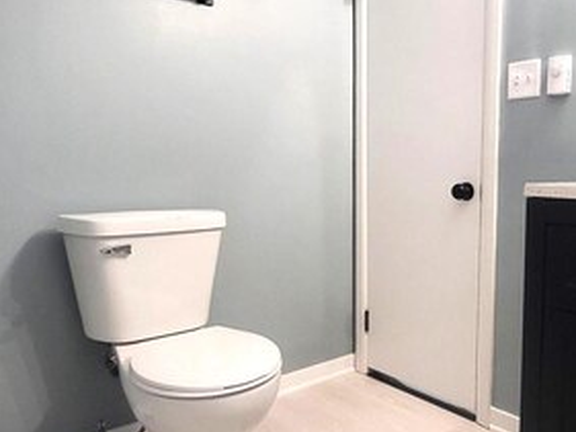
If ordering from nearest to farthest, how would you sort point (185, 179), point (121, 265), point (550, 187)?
point (550, 187) → point (121, 265) → point (185, 179)

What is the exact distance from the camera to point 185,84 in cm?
187

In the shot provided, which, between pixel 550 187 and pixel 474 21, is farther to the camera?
pixel 474 21

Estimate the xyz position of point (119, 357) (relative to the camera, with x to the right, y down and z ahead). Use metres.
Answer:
(-0.41, 0.37, 1.51)

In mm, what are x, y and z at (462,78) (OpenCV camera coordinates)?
(615, -476, 1766)

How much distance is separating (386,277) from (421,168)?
0.49 metres

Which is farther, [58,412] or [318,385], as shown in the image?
[318,385]

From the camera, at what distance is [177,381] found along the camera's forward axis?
126cm

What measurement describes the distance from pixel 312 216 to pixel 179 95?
674 mm

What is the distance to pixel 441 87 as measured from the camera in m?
1.84

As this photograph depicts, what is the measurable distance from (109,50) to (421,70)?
102 cm

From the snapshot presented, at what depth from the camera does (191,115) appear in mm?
1885

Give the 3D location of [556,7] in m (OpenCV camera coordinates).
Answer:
(0.81, -0.63, 1.48)

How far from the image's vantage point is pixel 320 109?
84.3 inches

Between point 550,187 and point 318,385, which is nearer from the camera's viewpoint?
point 550,187

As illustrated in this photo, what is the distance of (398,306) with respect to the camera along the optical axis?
2.10 m

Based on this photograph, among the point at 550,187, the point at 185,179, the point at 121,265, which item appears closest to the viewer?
the point at 550,187

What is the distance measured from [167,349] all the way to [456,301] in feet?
3.22

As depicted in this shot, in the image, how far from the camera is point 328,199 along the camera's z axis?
2201 millimetres

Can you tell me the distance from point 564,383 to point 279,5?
5.29ft

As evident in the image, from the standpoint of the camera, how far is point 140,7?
5.85ft

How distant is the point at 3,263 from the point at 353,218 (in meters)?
1.22

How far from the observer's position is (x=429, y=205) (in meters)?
1.92
